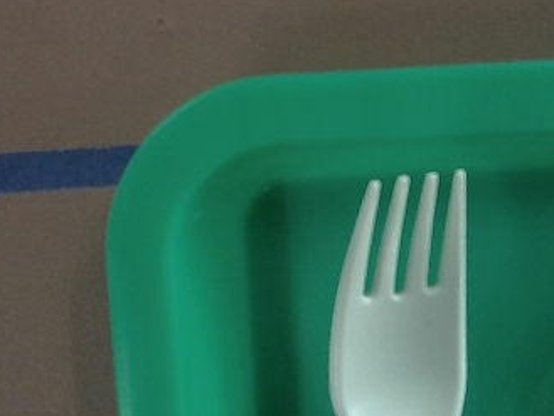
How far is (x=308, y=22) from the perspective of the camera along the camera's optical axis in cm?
18.2

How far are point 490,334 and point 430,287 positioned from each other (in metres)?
0.03

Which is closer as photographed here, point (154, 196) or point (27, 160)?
point (154, 196)

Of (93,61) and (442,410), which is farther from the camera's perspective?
(93,61)

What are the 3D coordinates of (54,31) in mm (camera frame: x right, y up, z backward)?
(-52, 42, -189)

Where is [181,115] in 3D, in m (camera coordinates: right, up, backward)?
(-0.019, 0.018, -0.157)

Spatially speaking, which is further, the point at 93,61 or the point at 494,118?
the point at 93,61

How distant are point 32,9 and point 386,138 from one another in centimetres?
9.2

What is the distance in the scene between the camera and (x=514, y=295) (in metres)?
0.18

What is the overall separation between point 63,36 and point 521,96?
0.11m

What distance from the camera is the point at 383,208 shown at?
0.18 m

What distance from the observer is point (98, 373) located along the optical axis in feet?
0.65

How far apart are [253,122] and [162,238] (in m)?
0.03

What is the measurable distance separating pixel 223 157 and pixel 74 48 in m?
0.06

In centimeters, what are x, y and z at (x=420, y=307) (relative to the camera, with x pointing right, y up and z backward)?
(3.0, -2.1, -16.2)

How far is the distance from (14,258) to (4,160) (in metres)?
0.02

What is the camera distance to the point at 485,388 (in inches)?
7.43

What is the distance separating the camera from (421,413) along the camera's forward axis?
152mm

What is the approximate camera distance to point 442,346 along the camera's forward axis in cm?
15.8

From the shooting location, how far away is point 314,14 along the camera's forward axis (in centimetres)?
18.2

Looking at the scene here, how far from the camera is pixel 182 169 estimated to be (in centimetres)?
15.8
